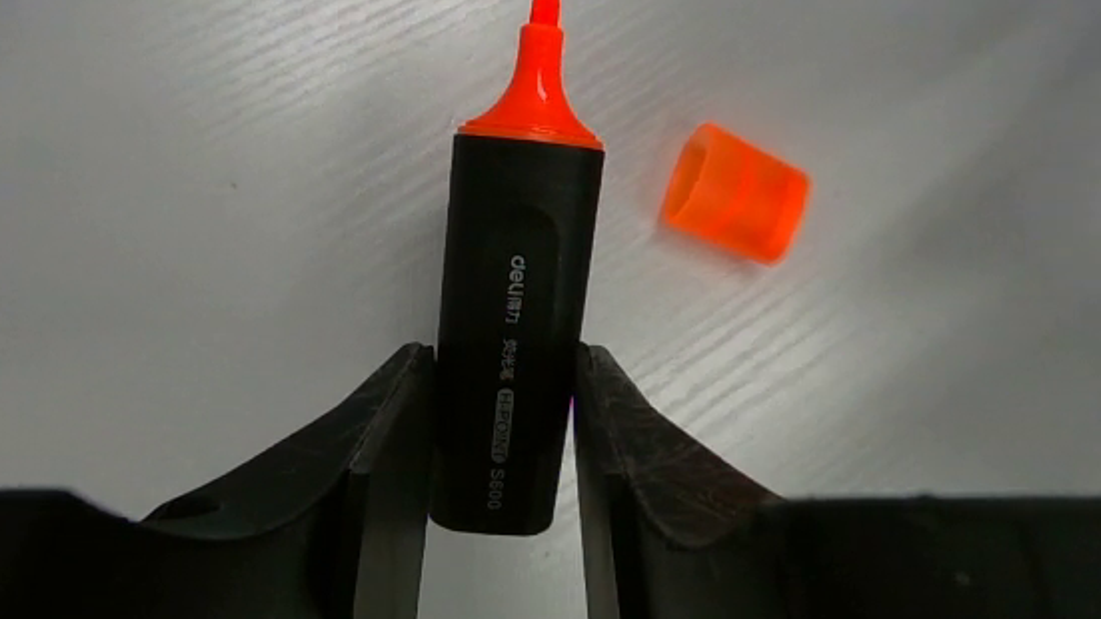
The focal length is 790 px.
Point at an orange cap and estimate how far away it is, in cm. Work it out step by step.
Location: (736, 194)
Edge pixels: (676, 169), (798, 219)
Apparent size = √((798 − 676)² + (219 − 169)²) = 132 px
Physical size ≈ 3.3 cm
Depth = focal length × physical size ÷ apparent size = 790 × 3.3 ÷ 132 = 19.8 cm
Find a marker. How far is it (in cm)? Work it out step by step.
Location: (526, 162)
Edge pixels: (445, 256), (589, 268)
Apparent size = √((589 − 445)² + (268 − 256)²) = 144 px
Physical size ≈ 2.7 cm
Depth = focal length × physical size ÷ apparent size = 790 × 2.7 ÷ 144 = 14.8 cm
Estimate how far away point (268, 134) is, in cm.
17.1
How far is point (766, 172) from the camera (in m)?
0.191
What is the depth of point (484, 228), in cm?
14.3
